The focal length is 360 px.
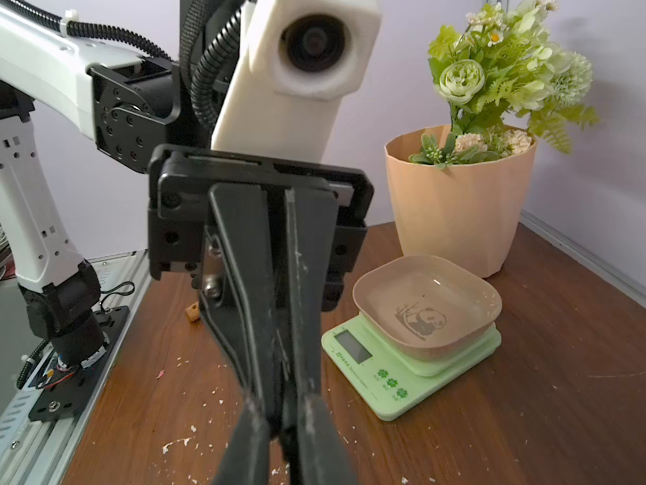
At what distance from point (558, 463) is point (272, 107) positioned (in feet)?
1.261

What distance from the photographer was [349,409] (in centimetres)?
41.1

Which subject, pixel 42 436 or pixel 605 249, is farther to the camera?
pixel 605 249

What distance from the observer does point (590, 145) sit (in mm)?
565

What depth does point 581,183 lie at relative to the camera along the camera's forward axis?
59.4 centimetres

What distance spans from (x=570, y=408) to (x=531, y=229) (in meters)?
0.340

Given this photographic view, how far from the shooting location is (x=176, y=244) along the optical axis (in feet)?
0.523

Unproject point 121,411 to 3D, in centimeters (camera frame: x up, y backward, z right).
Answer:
(-19.6, -42.7, -25.2)

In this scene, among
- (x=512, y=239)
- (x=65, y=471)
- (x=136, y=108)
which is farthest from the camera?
(x=512, y=239)

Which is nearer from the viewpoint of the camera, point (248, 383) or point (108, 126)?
point (248, 383)

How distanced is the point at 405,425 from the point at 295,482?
13.80 inches

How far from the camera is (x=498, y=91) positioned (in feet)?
1.465

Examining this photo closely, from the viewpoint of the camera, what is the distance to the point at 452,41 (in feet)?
1.455

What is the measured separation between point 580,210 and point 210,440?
1.985 ft

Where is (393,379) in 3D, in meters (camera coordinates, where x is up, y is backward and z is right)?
(-0.135, -0.412, 0.071)

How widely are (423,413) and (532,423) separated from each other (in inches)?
3.82

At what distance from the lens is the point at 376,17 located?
10.5 centimetres

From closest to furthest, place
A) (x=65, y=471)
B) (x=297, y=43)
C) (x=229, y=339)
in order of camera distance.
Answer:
(x=297, y=43) < (x=229, y=339) < (x=65, y=471)

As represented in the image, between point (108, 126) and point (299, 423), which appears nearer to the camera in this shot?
point (299, 423)

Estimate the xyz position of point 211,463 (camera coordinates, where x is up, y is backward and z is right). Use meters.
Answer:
(-0.211, -0.370, -0.118)

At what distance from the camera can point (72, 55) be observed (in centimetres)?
22.1

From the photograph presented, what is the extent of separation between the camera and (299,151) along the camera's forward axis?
0.159 meters

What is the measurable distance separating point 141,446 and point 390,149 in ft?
1.652
